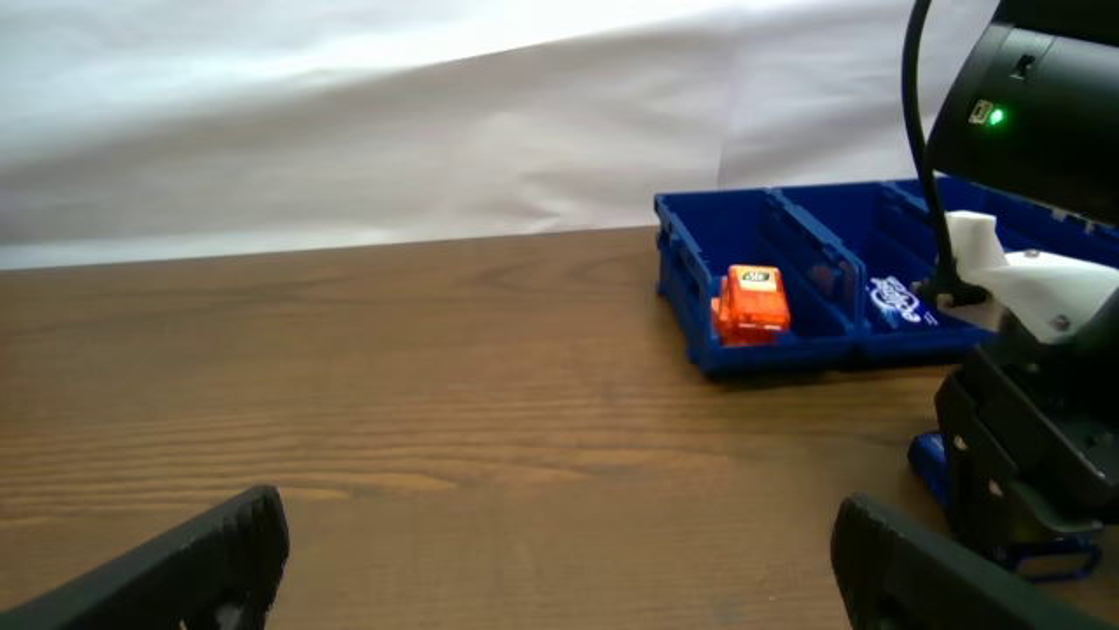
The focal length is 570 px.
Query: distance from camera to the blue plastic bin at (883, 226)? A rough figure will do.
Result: 19 in
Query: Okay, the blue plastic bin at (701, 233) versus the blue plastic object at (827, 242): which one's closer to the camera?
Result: the blue plastic object
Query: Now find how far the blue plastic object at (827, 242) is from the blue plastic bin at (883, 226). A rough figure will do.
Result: 5 in
